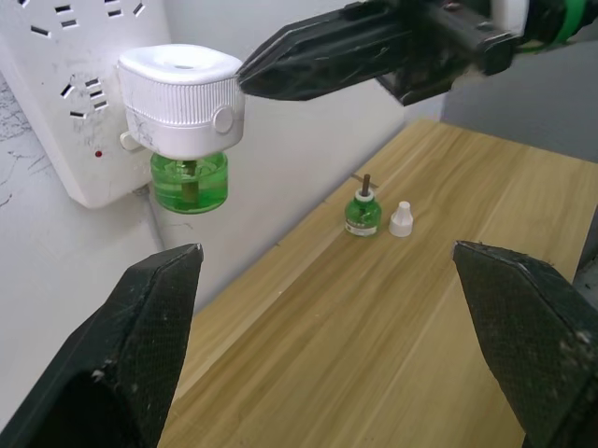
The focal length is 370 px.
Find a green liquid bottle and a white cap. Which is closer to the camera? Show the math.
Green liquid bottle: pixel (189, 183), depth ≈ 20.0 cm
White cap: pixel (401, 219), depth ≈ 42.5 cm
Comparison: 20.0 < 42.5
Closer to the camera: green liquid bottle
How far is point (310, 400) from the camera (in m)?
0.303
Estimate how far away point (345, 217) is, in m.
0.464
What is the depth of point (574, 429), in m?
0.062
